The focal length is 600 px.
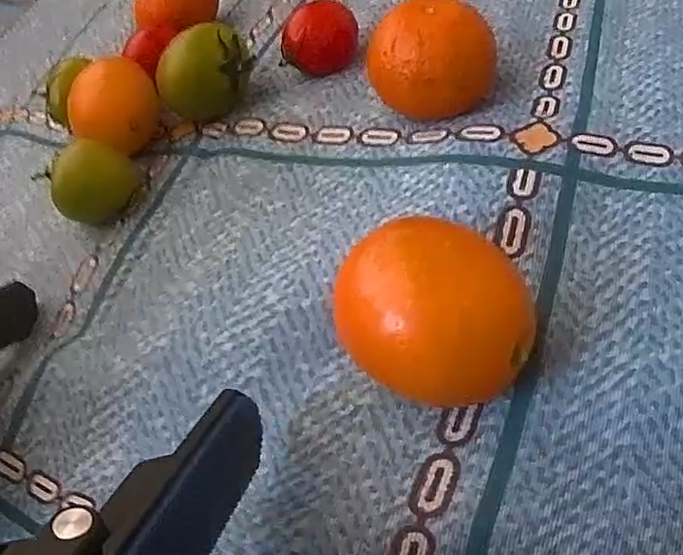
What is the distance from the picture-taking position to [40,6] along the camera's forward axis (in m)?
0.35

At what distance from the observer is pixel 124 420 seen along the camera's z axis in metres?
0.14

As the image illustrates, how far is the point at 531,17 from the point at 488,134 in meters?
0.07

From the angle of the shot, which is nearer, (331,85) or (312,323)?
(312,323)

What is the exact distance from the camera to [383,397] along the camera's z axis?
12.7cm

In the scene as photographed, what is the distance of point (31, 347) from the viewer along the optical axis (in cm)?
16.9

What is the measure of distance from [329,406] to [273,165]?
8.4cm

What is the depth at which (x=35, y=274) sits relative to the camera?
19.0 centimetres

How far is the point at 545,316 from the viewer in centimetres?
12.6

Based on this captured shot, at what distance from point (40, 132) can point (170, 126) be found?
81 mm

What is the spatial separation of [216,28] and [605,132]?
0.442 ft

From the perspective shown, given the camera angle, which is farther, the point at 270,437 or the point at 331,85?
the point at 331,85

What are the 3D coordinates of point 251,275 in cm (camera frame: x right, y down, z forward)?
(-2.4, 0.0, 15.8)

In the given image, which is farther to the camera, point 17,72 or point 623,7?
point 17,72

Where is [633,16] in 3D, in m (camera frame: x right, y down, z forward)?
(0.100, -0.093, 0.178)

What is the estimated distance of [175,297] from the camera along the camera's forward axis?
0.16m

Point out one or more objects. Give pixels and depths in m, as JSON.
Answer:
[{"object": "lone orange", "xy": [433, 310], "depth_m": 0.106}]

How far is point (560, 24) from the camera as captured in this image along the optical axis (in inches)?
7.29
